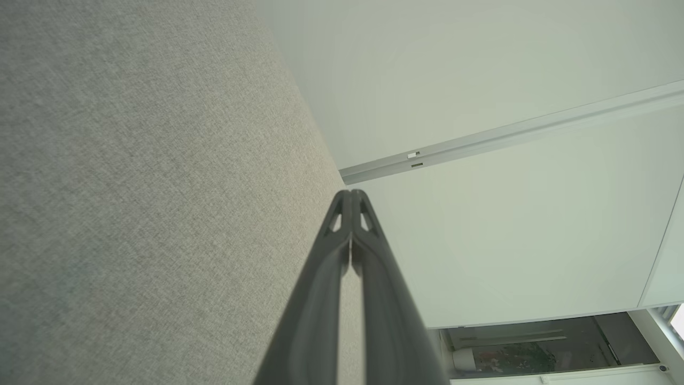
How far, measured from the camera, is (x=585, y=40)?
0.529 meters

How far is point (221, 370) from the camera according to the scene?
0.555ft

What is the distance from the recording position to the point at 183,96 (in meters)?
0.187

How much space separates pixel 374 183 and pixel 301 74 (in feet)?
1.317

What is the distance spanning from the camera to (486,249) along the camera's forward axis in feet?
3.124

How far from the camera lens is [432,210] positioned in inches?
34.96

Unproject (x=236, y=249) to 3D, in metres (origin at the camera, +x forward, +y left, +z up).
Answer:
(0.201, 0.081, -0.051)

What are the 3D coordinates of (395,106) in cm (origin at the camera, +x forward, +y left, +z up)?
(69.7, -14.5, 20.7)

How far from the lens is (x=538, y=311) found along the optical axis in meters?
1.112

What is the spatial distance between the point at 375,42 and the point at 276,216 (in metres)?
0.538

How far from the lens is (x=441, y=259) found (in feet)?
3.333

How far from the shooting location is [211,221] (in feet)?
0.608

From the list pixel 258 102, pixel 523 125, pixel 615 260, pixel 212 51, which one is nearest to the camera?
pixel 212 51

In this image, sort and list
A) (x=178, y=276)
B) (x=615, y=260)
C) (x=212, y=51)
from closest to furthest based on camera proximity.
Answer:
(x=178, y=276)
(x=212, y=51)
(x=615, y=260)

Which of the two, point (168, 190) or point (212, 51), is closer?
point (168, 190)

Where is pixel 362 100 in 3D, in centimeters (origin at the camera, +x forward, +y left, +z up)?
(70.2, -5.7, 22.3)

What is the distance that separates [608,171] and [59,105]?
1.062 meters

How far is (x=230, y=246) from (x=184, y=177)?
60 millimetres

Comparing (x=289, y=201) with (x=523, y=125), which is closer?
(x=289, y=201)

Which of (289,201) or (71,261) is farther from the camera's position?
(289,201)

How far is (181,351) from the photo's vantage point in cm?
14.9

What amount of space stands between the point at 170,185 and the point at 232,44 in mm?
164

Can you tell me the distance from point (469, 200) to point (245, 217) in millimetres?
800
